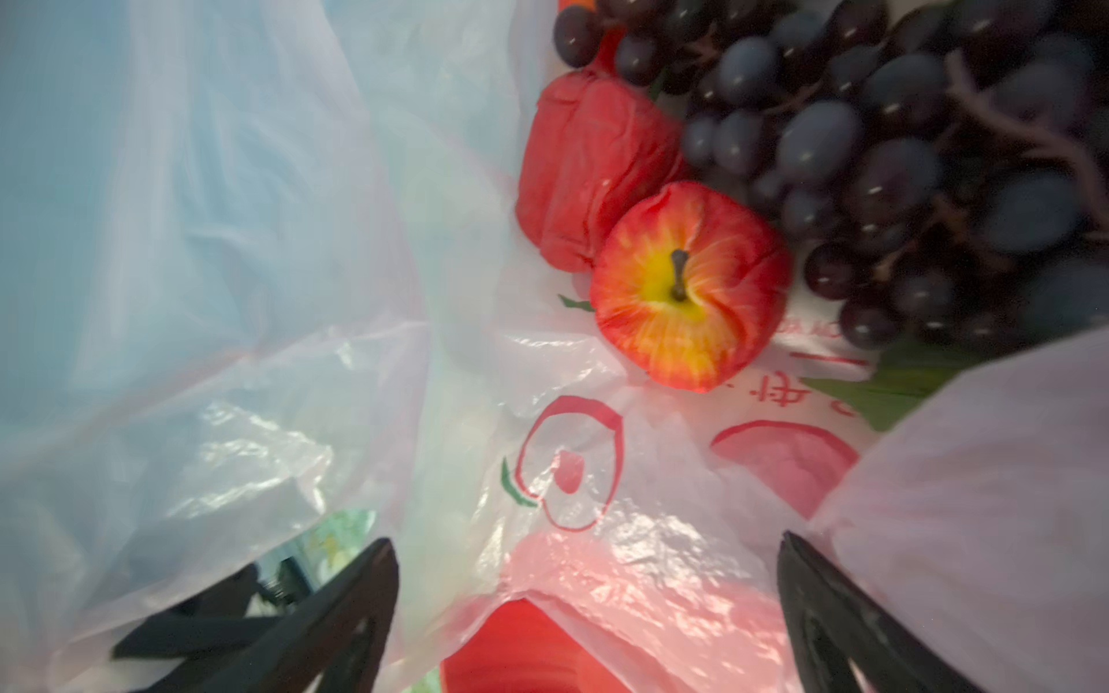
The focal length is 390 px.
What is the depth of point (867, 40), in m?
0.122
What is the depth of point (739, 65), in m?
0.123
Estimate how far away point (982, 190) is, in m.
0.094
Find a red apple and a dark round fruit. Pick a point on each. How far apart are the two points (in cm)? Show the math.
Red apple: at (695, 268), depth ≈ 11.6 cm
Dark round fruit: at (833, 265), depth ≈ 12.3 cm
Difference in the image plane ≈ 4.6 cm
Depth difference = 12.3 − 11.6 = 0.7 cm
Straight-line distance = √(difference in the image plane² + depth difference²) = √(4.6² + 0.7²) = 4.7 cm
